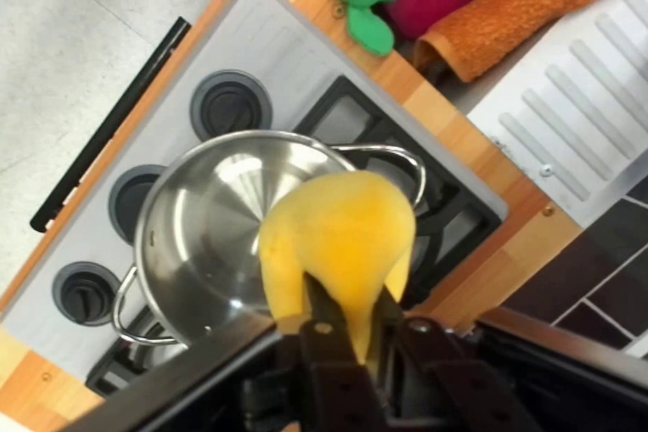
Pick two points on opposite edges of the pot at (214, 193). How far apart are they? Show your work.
True span ≈ 18.7 cm
Opposite edges: (112, 317), (349, 145)
Span in pixels = sqrt((349 - 112)^2 + (317 - 145)^2) = 293 px
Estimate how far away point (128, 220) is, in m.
0.328
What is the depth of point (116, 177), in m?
0.321
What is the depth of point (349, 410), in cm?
9.4
